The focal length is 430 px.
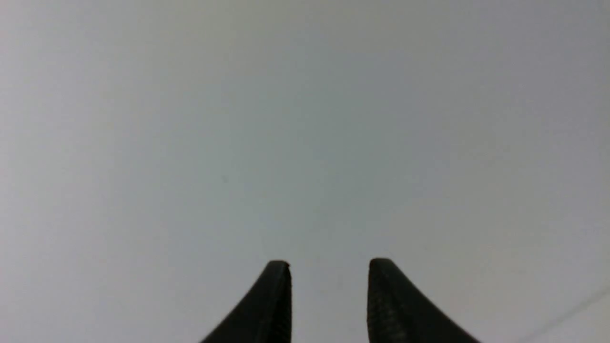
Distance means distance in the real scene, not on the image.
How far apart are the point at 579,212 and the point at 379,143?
256mm

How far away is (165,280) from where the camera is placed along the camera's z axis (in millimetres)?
644

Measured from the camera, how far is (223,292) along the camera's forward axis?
24.86 inches

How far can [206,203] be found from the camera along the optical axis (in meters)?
0.615

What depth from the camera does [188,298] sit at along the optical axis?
64.2 centimetres

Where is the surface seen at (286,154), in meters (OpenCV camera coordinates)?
(-0.038, -0.033, 0.583)

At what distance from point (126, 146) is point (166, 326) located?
0.276m

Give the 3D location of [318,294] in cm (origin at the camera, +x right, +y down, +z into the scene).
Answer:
(0.6, 16.3, 61.2)

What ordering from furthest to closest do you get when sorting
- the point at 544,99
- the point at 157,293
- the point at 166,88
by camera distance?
1. the point at 157,293
2. the point at 166,88
3. the point at 544,99

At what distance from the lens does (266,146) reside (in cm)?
58.5

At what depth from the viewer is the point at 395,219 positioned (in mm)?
571

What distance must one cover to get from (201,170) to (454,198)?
0.344 meters

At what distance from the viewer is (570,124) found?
51.4 cm

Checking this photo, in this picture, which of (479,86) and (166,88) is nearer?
(479,86)

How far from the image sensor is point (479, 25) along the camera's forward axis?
513 millimetres

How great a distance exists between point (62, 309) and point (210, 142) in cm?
37.5

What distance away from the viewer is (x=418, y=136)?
0.548 meters

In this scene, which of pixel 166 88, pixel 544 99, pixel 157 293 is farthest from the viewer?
pixel 157 293

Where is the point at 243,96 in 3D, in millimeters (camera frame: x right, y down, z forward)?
(-95, -111, 578)

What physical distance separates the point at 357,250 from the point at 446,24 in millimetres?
308

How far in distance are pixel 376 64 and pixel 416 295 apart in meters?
0.481

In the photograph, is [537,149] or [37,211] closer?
[537,149]

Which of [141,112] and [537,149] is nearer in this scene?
[537,149]
